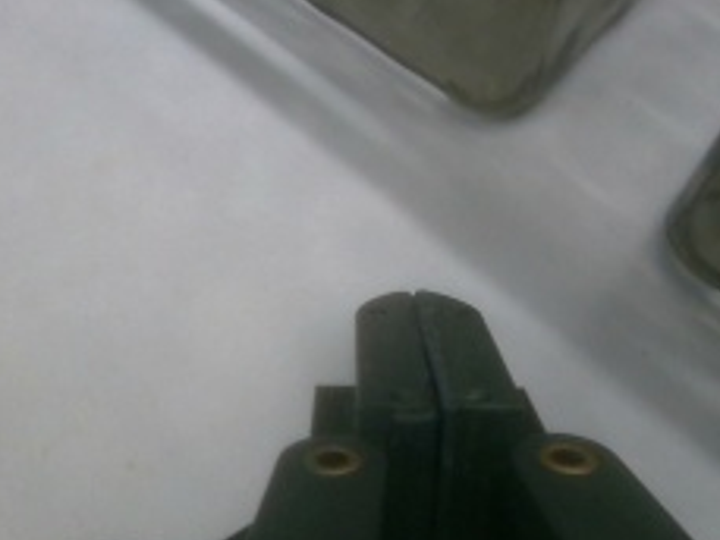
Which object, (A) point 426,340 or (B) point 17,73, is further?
(B) point 17,73

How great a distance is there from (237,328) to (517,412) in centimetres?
5.9

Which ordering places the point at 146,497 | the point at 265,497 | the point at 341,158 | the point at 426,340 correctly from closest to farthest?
the point at 265,497 → the point at 426,340 → the point at 146,497 → the point at 341,158

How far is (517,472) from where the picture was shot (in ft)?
0.221

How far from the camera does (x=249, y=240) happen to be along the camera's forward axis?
0.411ft

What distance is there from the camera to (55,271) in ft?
0.410

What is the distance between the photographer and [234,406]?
11.2cm

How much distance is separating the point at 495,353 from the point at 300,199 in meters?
0.058

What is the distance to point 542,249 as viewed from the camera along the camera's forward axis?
0.121m

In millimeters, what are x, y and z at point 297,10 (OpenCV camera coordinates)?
(-13, -55, 147)

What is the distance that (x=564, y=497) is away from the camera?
0.063m

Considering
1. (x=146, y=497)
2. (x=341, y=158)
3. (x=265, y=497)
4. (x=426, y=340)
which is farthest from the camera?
(x=341, y=158)

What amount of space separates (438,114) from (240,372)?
2.46 inches

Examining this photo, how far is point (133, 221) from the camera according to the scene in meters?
0.128

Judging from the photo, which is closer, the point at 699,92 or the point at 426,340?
the point at 426,340

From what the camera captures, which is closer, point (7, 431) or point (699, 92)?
point (7, 431)

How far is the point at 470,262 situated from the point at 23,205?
86mm

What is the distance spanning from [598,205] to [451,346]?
0.055 meters

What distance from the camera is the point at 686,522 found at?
0.101 m

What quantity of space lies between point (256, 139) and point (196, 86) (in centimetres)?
1.9

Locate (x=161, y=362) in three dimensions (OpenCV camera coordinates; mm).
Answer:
(-34, 16, 116)

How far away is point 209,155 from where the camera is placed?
134mm

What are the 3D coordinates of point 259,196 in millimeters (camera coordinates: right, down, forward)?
(-19, -14, 129)
